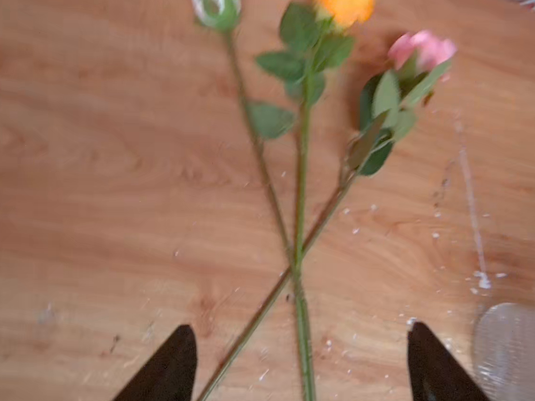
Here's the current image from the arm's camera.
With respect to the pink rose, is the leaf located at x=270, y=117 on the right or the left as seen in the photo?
Left
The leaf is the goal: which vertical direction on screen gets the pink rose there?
Down
